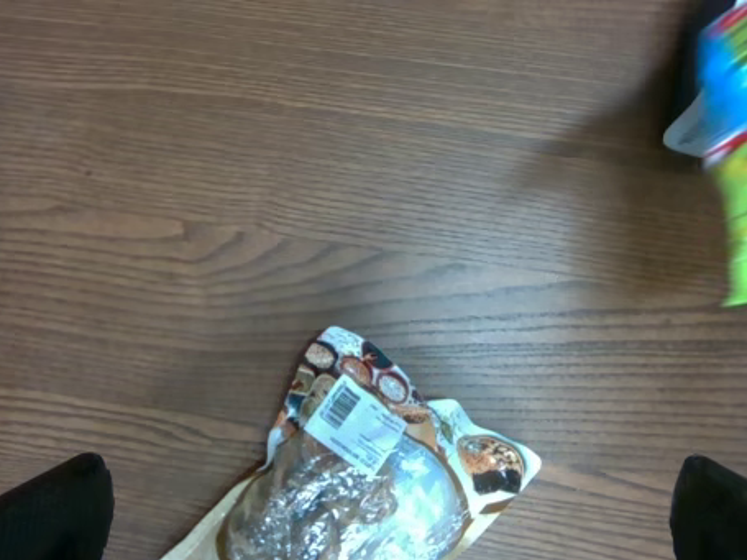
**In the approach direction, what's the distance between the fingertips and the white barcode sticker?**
approx. 17.2 centimetres

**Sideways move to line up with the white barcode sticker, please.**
left: 1.9 centimetres

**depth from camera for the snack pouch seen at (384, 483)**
approx. 30.2 centimetres

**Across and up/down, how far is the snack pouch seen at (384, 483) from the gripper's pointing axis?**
left: 0.1 centimetres, down: 15.5 centimetres

